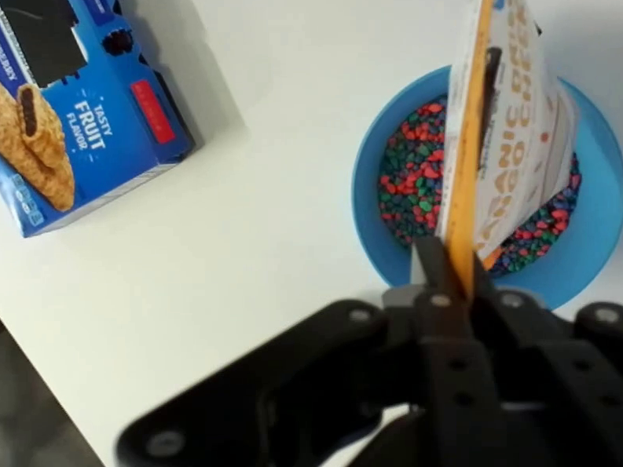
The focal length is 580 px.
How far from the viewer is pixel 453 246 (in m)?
0.157

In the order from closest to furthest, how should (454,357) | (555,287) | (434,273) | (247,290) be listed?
1. (454,357)
2. (434,273)
3. (555,287)
4. (247,290)

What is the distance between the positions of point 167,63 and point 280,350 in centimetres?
43.2

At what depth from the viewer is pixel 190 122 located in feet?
1.619

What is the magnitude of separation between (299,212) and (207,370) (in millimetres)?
172

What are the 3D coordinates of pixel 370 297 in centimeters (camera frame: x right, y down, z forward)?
(4.9, 5.3, 47.6)

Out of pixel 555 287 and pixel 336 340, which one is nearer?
pixel 336 340

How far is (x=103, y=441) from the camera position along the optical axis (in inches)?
22.60

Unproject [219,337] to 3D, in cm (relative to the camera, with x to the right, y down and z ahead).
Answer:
(-8.2, 9.3, 52.0)

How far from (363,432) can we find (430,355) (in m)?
0.033

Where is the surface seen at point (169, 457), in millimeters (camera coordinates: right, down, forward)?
(-20, 32, 85)

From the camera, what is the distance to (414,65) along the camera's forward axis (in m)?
0.438

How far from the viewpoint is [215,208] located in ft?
1.642

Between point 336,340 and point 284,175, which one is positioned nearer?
point 336,340

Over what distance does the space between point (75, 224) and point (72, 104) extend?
12.3 cm

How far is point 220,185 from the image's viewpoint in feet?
1.626

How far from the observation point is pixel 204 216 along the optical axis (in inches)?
19.85

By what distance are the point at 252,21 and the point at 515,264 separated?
28.1cm

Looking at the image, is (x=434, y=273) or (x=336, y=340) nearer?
(x=336, y=340)

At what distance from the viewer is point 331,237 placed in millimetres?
477

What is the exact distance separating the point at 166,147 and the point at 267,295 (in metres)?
0.150

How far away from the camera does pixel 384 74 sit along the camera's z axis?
44.5cm

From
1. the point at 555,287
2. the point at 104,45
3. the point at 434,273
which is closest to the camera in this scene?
the point at 434,273
